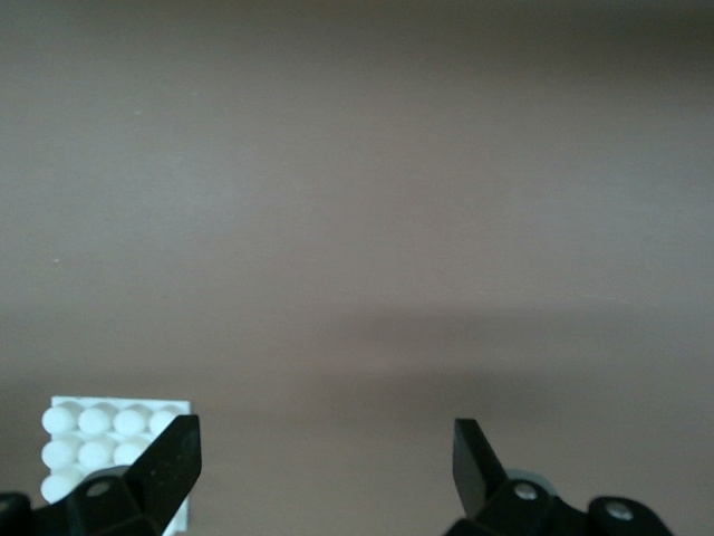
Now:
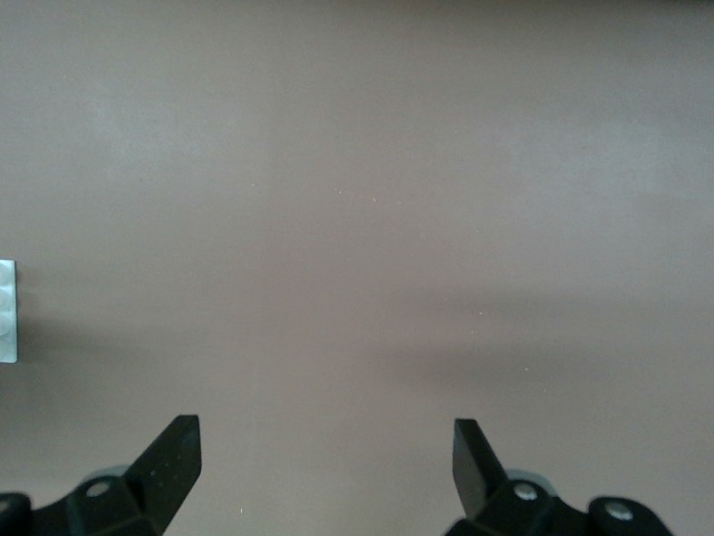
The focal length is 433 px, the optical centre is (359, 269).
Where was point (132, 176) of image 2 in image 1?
[336, 290]
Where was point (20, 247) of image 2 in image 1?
[197, 383]
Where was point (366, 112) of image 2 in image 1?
[613, 198]
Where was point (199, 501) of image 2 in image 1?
out of view
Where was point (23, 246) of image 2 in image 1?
[201, 381]
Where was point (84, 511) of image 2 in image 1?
on the gripper
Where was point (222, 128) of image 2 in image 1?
[445, 227]
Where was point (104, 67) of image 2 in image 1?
[306, 163]
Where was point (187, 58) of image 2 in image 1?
[404, 147]
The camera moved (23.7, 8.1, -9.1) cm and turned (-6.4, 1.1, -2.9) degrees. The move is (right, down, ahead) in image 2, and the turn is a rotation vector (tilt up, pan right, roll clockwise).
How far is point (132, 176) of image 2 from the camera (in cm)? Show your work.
Same point in image 1: (336, 290)
Lens distortion: small
Corrected for the turn = (336, 290) rotated by (6.4, -1.1, 2.9) degrees = (328, 240)
Parallax in x = 328 − 132 = 196 px
Pixels from centre = 328 − 359 = -31 px
Depth = (focal length × move right − pixels from centre × move ahead) / parallax = (433 × 23.7 − (-31) × (-9.1)) / 196 = (10262.1 − 282.1) / 196 = 9980 / 196 = 50.9 cm
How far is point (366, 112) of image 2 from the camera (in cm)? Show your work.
Same point in image 1: (613, 198)
Lens distortion: small
Corrected for the turn = (613, 198) rotated by (6.4, -1.1, 2.9) degrees = (612, 161)
Parallax in x = 612 − 366 = 246 px
Pixels from centre = 612 − 359 = 253 px
Depth = (focal length × move right − pixels from centre × move ahead) / parallax = (433 × 23.7 − 253 × (-9.1)) / 246 = (10262.1 − (-2302.3)) / 246 = 12564.4 / 246 = 51.1 cm
